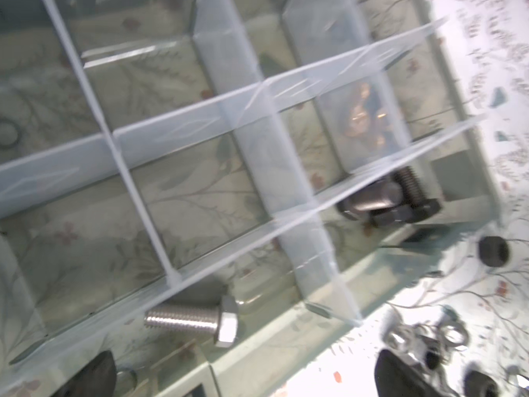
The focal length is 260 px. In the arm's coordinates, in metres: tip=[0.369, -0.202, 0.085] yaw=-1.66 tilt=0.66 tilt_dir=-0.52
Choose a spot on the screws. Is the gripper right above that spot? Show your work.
Screws: at (194, 320)
Where the gripper would land: (217, 327)
Offset right in the picture ≈ -0.011 m
Offset up in the picture ≈ 0.003 m
Picture right, in the arm's axes = (cos(yaw), sin(yaw)) = (cos(-1.66), sin(-1.66)) = (-0.089, -0.996)
Picture up, in the arm's axes = (-sin(yaw), cos(yaw)) = (0.996, -0.089)
Move = offset right × picture right + offset up × picture up = -0.011 × (-0.089, -0.996) + 0.003 × (0.996, -0.089) = (0.004, 0.011) m
Goal = tip + move = (0.369, -0.202) + (0.004, 0.011) = (0.373, -0.191) m
Length of the move = √(0.004² + 0.011²) = 0.012 m
Lined up (within 0.02 m)? 0.012 < 0.02, so yes
